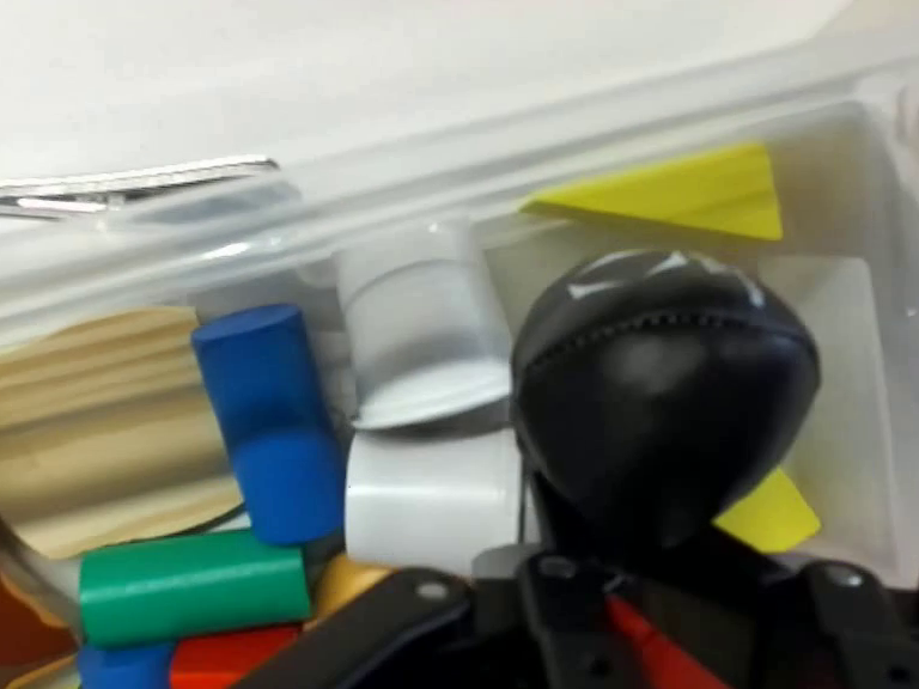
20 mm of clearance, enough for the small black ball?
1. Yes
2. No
2
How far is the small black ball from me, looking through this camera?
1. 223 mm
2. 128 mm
2
